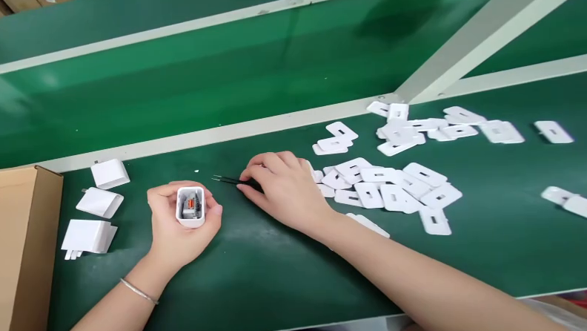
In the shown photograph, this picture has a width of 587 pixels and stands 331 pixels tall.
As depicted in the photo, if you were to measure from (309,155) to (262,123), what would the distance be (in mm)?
108

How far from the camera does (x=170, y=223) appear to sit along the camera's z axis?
0.717 ft

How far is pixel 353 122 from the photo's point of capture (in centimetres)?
47.3

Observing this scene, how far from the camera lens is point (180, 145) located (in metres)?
0.378

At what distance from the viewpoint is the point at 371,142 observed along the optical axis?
0.455 metres

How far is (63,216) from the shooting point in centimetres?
26.7

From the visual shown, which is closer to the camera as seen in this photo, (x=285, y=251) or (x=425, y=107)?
(x=285, y=251)

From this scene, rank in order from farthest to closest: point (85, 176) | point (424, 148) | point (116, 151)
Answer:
1. point (424, 148)
2. point (116, 151)
3. point (85, 176)

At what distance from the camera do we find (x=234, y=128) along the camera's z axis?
1.365 feet

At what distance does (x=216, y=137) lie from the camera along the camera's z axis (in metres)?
0.400

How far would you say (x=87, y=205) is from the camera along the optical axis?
0.263 meters

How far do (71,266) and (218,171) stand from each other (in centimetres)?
29.1

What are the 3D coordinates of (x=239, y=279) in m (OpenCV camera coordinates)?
(-0.064, 0.199, 0.299)

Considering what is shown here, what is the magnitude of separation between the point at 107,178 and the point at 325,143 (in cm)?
35.9

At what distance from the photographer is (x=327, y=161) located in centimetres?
41.9

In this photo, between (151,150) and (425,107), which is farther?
(425,107)

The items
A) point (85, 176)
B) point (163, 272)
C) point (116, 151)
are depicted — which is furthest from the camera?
point (116, 151)

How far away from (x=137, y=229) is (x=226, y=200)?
153mm

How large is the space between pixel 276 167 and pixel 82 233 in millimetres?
282

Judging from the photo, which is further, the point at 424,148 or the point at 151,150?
the point at 424,148

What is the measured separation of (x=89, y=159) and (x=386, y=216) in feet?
1.552

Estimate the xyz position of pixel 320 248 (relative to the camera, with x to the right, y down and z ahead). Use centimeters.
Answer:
(3.3, 14.5, 34.2)

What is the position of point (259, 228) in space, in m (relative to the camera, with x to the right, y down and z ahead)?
(-0.044, 0.117, 0.338)
